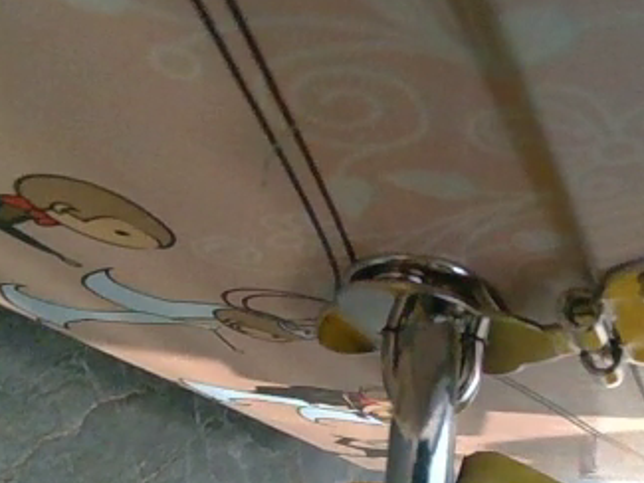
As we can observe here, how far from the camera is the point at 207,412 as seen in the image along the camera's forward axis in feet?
0.50

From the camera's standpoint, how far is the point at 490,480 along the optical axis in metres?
0.08

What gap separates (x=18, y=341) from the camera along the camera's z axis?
0.12m

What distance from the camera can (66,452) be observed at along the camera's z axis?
0.12 meters

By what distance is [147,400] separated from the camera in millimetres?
140

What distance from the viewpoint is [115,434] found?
133 mm

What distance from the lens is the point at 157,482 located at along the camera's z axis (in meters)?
0.14

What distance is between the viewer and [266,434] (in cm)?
17.2
